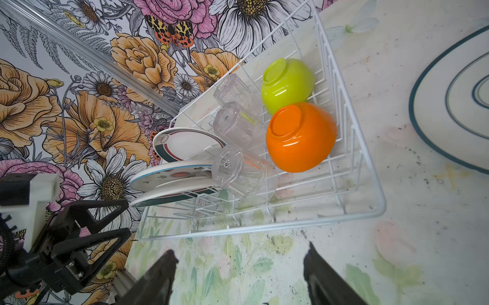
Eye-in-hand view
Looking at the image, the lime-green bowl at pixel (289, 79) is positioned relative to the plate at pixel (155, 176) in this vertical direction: up.
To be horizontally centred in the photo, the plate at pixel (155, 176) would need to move right.
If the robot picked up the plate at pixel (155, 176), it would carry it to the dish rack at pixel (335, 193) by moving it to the right in the frame.
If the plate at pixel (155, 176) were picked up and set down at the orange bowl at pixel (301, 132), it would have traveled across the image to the right.
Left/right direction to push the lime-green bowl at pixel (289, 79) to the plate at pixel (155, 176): left.
